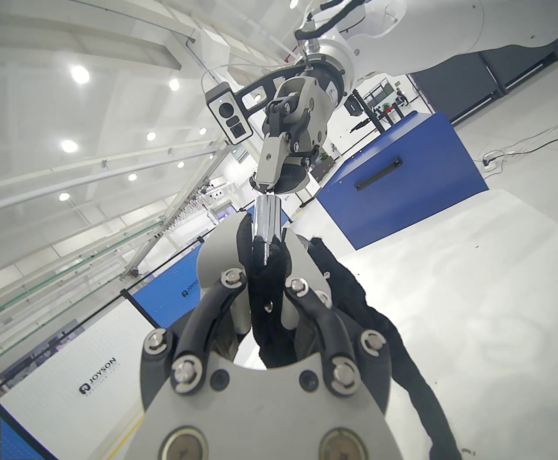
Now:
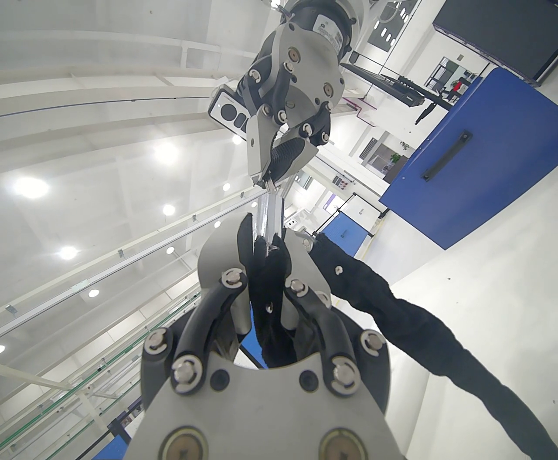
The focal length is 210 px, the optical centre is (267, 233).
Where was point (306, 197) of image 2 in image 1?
[238, 170]
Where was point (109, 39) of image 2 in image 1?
out of view
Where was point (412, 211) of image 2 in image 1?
[340, 212]
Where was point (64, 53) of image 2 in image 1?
out of view
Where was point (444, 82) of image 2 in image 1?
[378, 100]
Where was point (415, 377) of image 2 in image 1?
hidden
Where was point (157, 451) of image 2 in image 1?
on the gripper
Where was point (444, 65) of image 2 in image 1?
[382, 85]
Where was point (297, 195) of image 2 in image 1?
[229, 167]
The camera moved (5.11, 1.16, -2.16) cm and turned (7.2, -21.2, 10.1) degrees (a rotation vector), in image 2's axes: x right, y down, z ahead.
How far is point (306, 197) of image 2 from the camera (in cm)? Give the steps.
Same point in image 1: (238, 170)
Lens distortion: small
Without the rotation = (238, 170) rotated by (-7.2, 21.2, -10.1) degrees = (308, 197)
Parallax in x = 308 − 306 = 2 px, too small to triangulate
Depth by eye ≈ 684.6 cm
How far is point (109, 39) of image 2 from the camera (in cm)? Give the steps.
Same point in image 1: out of view, so can't triangulate
Depth by eye ≈ 225.1 cm
